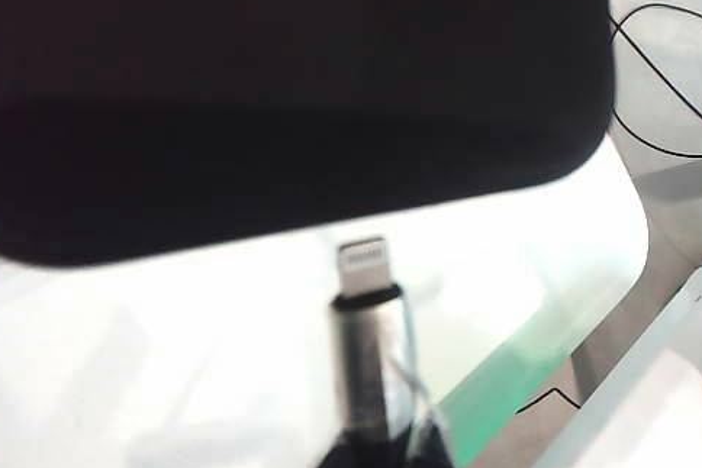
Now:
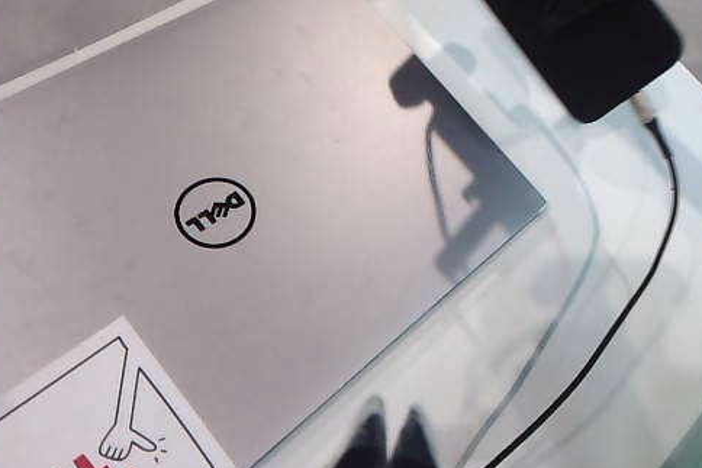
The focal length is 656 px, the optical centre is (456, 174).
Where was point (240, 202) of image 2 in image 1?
out of view
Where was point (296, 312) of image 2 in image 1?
out of view
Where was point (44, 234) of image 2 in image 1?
out of view
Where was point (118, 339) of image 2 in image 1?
out of view
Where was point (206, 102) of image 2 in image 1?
out of view
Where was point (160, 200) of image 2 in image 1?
out of view
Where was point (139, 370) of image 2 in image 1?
out of view
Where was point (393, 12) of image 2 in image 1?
out of view
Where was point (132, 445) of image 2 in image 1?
out of view
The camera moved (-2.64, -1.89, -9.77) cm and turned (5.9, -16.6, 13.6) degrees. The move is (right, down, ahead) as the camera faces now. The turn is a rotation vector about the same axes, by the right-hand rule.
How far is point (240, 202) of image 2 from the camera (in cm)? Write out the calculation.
Same point in image 1: out of view, so can't triangulate
Estimated depth ≈ 35.7 cm
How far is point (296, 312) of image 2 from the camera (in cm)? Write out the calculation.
Same point in image 1: out of view, so can't triangulate
Estimated depth ≈ 34.2 cm
